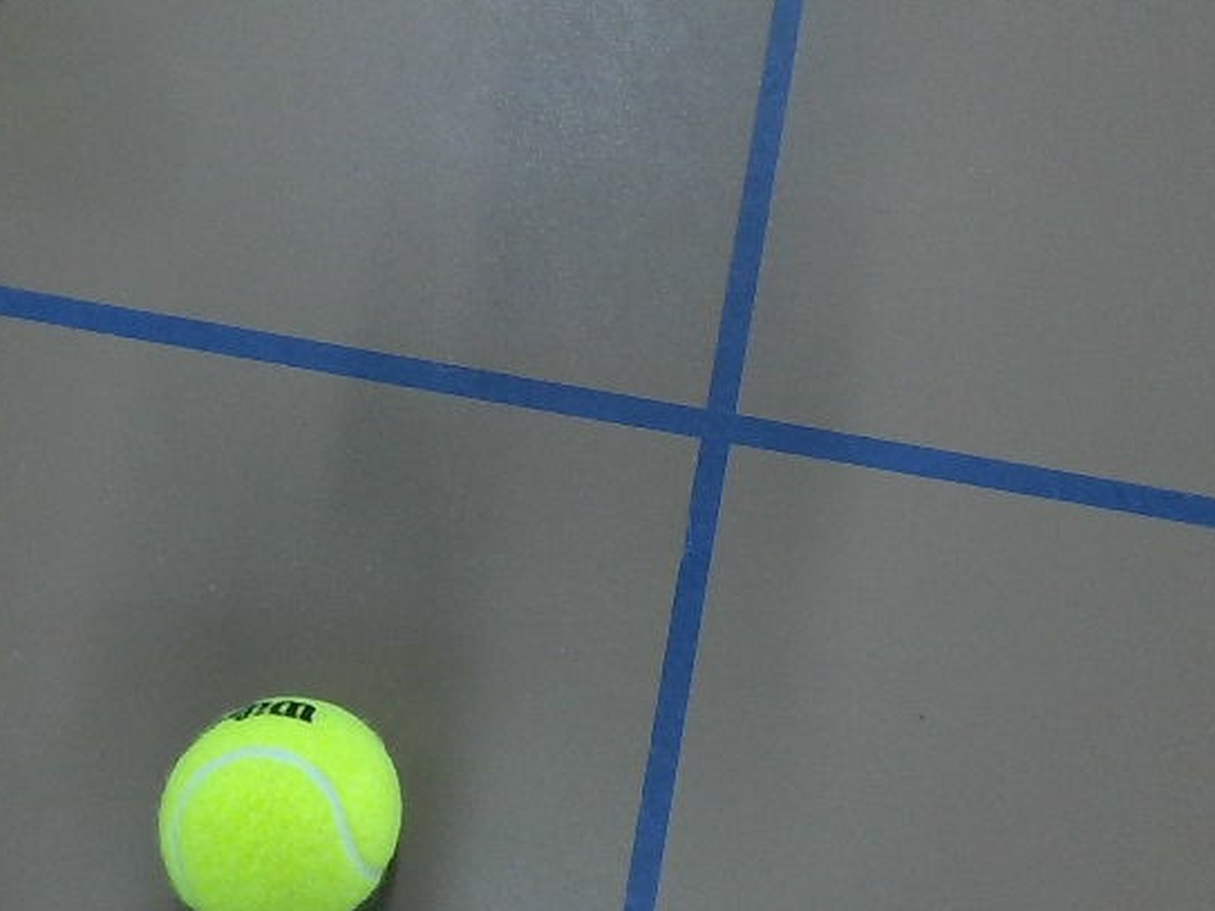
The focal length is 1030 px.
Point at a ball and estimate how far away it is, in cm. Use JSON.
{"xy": [280, 809], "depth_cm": 28.0}
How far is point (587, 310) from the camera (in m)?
0.355
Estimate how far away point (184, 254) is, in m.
0.356
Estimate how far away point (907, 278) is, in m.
0.356
